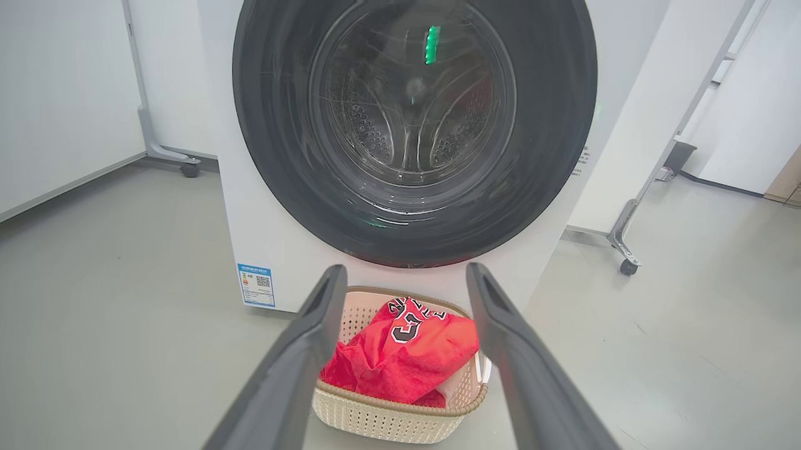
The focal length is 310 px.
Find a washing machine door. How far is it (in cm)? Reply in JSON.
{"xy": [275, 125], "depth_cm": 44.1}
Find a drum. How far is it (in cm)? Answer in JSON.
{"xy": [375, 134], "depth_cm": 50.7}
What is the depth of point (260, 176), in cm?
51.4
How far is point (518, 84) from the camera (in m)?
0.411
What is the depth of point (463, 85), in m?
0.447
